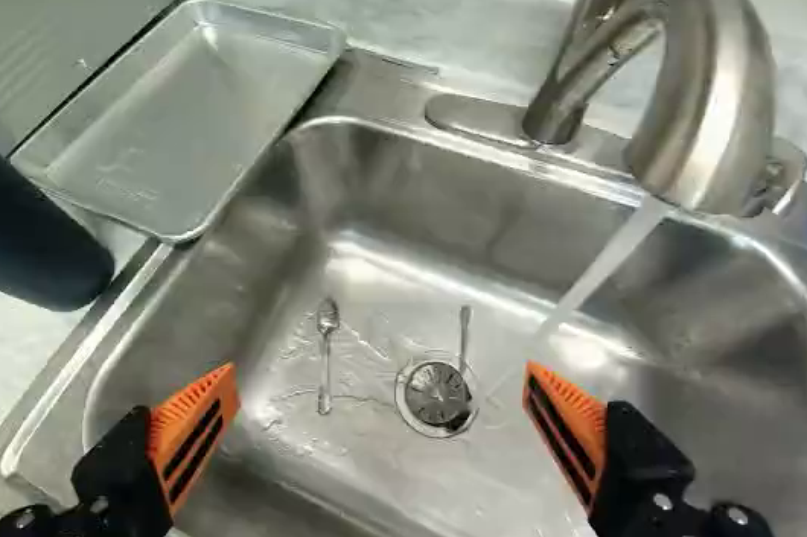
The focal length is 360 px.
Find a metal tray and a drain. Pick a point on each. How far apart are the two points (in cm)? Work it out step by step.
Metal tray: at (153, 145), depth ~ 38.7 cm
Drain: at (433, 396), depth ~ 48.8 cm
Offset across the image ~ 43.7 cm
Depth offset = 48.8 - 38.7 = 10.1 cm
Straight-line distance = sqrt(offset across the image**2 + depth offset**2) = sqrt(43.7**2 + 10.1**2) = 44.9 cm
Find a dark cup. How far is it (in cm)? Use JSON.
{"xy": [3, 244], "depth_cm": 22.9}
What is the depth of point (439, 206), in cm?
44.6
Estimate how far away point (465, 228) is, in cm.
46.0
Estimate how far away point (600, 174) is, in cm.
36.1
